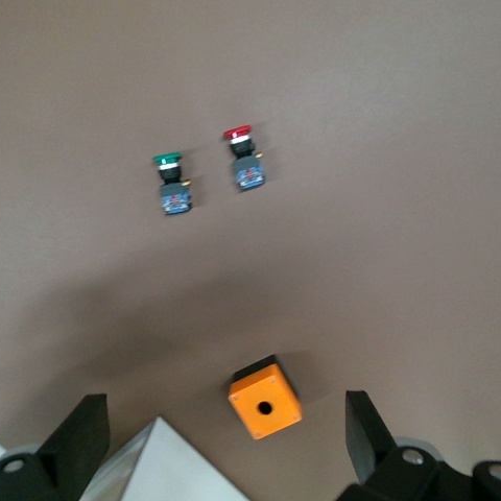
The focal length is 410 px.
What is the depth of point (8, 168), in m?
0.56
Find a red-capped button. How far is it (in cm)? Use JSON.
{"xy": [241, 130], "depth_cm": 50.7}
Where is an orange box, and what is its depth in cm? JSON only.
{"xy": [262, 396], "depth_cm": 54.8}
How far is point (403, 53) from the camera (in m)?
0.50
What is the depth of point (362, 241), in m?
0.56
